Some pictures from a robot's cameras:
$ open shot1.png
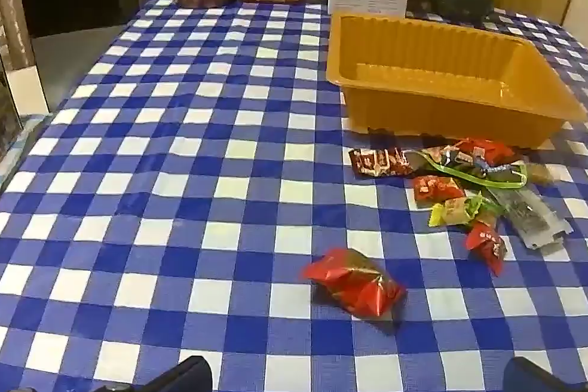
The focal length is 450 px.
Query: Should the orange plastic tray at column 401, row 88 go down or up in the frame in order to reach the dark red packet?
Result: down
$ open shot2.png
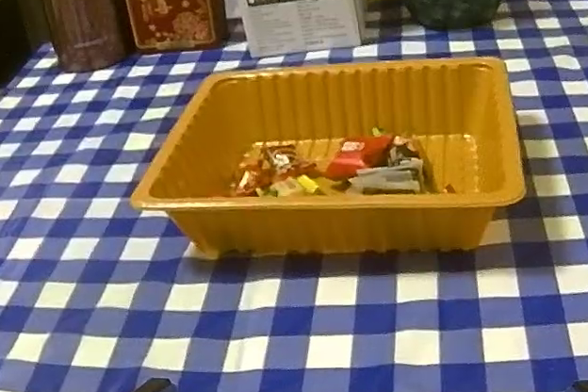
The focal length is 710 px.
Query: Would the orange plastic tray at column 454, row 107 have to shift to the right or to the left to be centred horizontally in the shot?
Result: left
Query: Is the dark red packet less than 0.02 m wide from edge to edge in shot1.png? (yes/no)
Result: no
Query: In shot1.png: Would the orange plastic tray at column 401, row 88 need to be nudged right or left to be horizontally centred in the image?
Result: left
